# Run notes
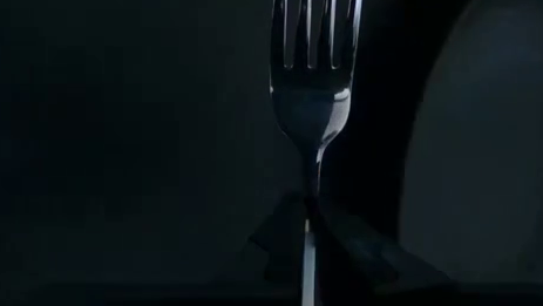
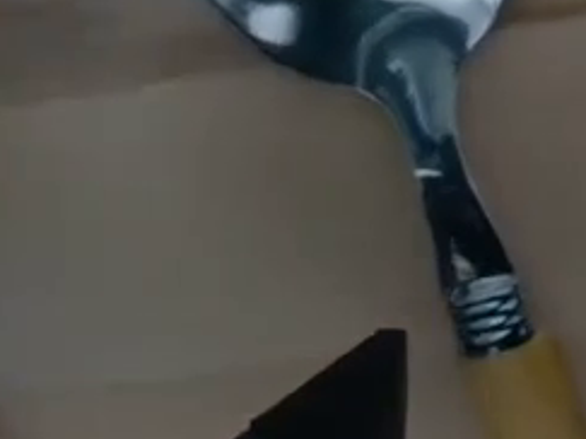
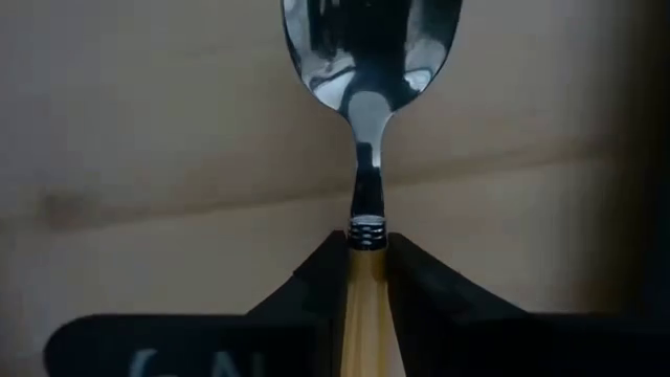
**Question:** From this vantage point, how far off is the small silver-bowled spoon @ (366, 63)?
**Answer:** Maybe 8.7 centimeters.

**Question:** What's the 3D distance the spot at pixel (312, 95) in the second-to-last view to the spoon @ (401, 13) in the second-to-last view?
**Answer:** Straight line: 1.9 centimeters.

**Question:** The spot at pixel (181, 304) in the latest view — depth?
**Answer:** The depth is 13.2 centimeters.

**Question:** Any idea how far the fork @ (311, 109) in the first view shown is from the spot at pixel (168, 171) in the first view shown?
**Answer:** roughly 7.9 centimeters

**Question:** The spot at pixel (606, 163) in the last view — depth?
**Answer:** The depth is 12.4 centimeters.

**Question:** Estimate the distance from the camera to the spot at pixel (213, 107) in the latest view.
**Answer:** Close to 10.9 centimeters.

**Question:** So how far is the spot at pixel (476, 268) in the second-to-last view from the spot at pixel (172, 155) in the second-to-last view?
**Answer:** Best guess: 4.9 centimeters.

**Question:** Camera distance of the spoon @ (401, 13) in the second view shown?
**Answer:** 10.3 centimeters.

